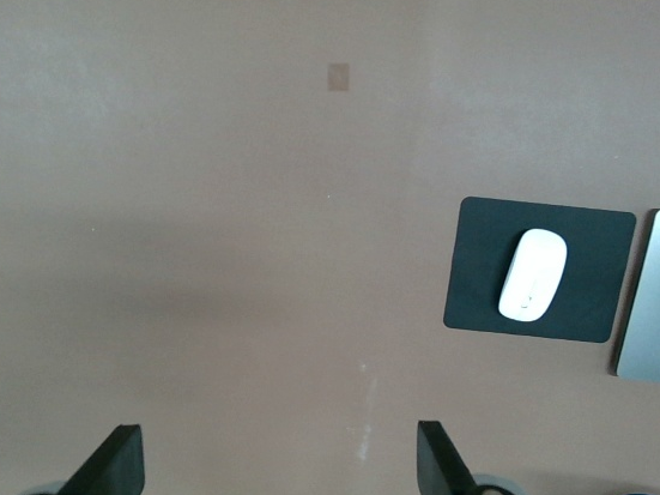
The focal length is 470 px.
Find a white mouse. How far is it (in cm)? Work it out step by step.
Position in the image: (536, 271)
Opposite edges: (519, 320), (549, 231)
Size in pixels = √((549 − 519)² + (320 − 231)²) = 94 px
Actual size ≈ 10.9 cm
Distance from the camera = focal length × actual size ÷ size in pixels = 470 × 10.9 ÷ 94 = 54.5 cm
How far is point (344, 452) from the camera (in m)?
0.612
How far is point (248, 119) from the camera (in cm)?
53.4
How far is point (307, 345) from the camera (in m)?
0.585
